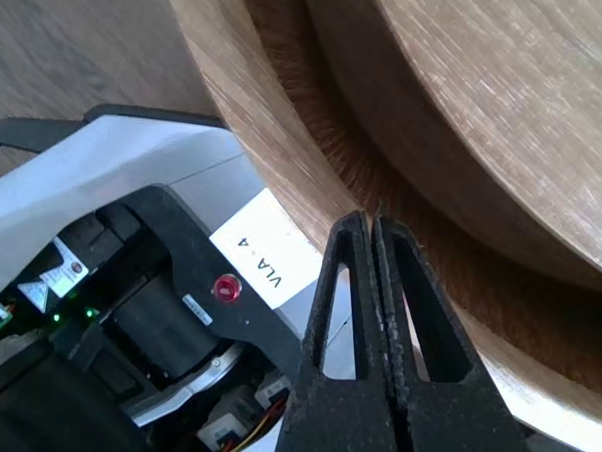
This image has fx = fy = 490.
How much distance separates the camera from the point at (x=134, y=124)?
It's 51.2 centimeters away.
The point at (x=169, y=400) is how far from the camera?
It's 62.5 centimeters away.
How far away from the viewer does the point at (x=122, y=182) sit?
Its depth is about 51.6 centimeters.
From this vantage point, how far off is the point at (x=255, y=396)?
Close to 66.8 centimeters.
